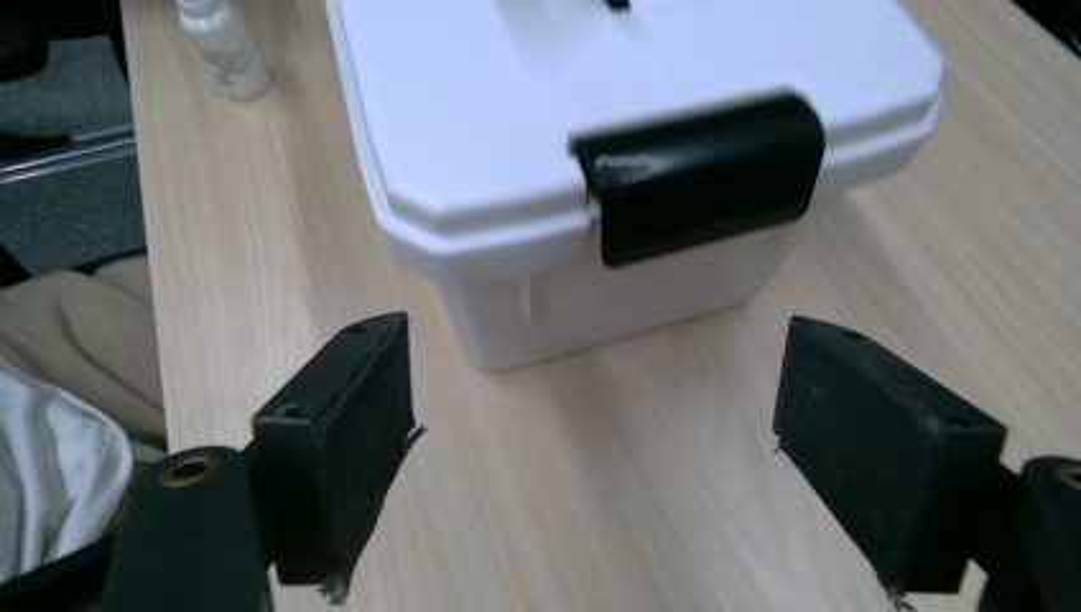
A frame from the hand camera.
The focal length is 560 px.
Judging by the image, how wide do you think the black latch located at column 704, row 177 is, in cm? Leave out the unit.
3
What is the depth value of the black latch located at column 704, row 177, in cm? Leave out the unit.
15
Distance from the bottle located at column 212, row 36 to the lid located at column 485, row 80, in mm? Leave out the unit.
242
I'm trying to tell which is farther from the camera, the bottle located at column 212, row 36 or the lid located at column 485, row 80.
bottle
